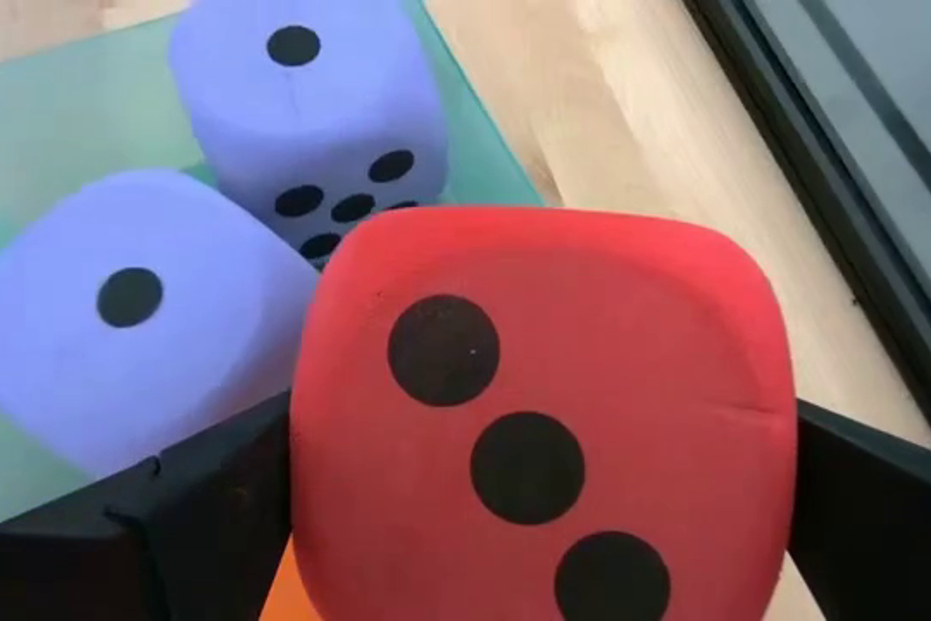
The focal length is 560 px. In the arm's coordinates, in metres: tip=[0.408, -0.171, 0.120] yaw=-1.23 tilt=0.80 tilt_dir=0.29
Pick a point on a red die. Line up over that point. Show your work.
Red die: at (538, 414)
Going straight down, the gripper lands at: (524, 409)
Offset right in the picture ≈ -0.002 m
Offset up in the picture ≈ -0.008 m
Picture right, in the arm's axes = (cos(yaw), sin(yaw)) = (cos(-1.23), sin(-1.23)) = (0.334, -0.942)
Picture up, in the arm's axes = (-sin(yaw), cos(yaw)) = (0.942, 0.334)
Move = offset right * picture right + offset up * picture up = -0.002 * (0.334, -0.942) + (-0.008) * (0.942, 0.334) = (-0.008, -0.001) m
Goal = tip + move = (0.408, -0.171) + (-0.008, -0.001) = (0.400, -0.172) m
Length of the move = sqrt((-0.008)^2 + (-0.001)^2) = 0.008 m
Lined up to begin with (within 0.02 m)? 0.008 < 0.02, so yes
